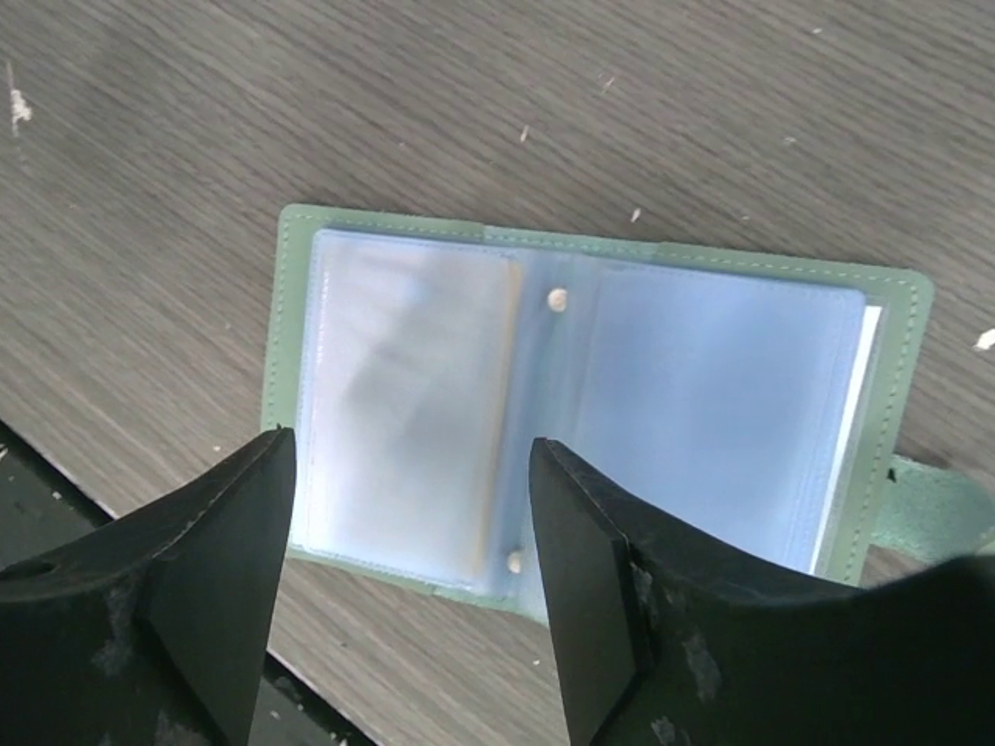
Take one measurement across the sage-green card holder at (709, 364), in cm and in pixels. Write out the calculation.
Actual size ≈ 17.1 cm
Edges: (264, 397), (928, 466)
Size in the image = √((928 − 264)² + (466 − 397)²) = 668 px
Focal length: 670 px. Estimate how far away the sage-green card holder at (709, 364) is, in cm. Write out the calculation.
Distance from the camera = focal length × actual size ÷ size in the image = 670 × 17.1 ÷ 668 = 17.2 cm
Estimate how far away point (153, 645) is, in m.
0.07
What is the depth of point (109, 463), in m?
0.23
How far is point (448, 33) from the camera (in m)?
0.17
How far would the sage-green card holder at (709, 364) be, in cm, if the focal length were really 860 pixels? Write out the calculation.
Distance from the camera = focal length × actual size ÷ size in the image = 860 × 17.1 ÷ 668 = 22.0 cm
